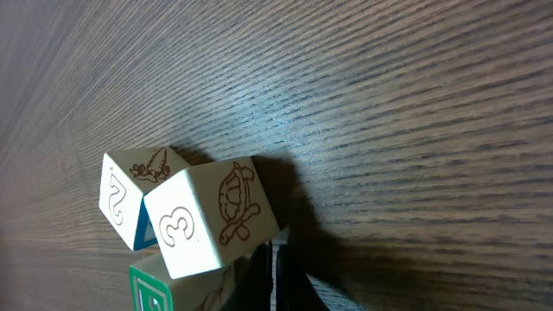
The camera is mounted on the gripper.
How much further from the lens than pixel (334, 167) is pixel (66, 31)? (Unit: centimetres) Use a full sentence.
Compared with pixel (334, 167), pixel (66, 31) is farther from the lens by 10.7 cm.

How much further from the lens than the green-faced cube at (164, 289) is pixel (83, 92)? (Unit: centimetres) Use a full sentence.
Compared with the green-faced cube at (164, 289), pixel (83, 92) is farther from the lens by 9.1 cm.

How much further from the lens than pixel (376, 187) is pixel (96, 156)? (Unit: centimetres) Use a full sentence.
Compared with pixel (376, 187), pixel (96, 156) is farther from the lens by 11.0 cm.

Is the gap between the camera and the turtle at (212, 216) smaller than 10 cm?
yes

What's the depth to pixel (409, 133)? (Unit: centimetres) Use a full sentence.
In camera coordinates, pixel (409, 133) has a depth of 7.1 cm.

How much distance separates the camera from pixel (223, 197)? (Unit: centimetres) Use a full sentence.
Pixel (223, 197) lies at roughly 8.5 cm from the camera.

